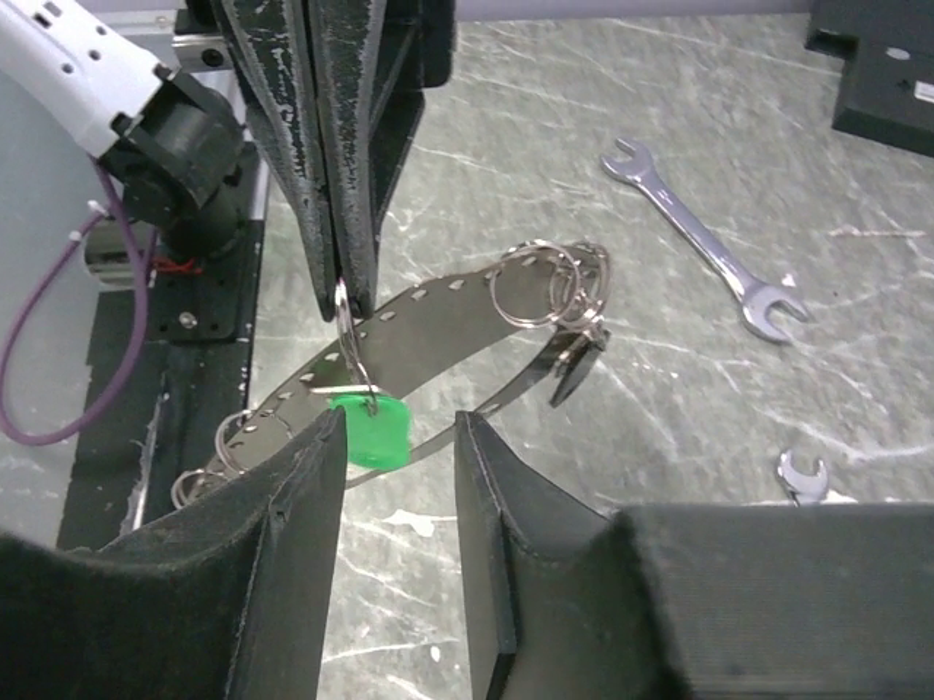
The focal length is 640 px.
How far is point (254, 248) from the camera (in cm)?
53.0
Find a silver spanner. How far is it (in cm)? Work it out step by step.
Position in the image: (761, 295)
Opposite edges: (617, 159), (769, 309)
Apparent size = √((769 - 617)² + (309 - 159)²) = 214 px
True size ≈ 18.4 cm
Depth = focal length × true size / apparent size = 640 × 18.4 / 214 = 55.0 cm
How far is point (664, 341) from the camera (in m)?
0.492
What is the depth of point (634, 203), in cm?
55.1
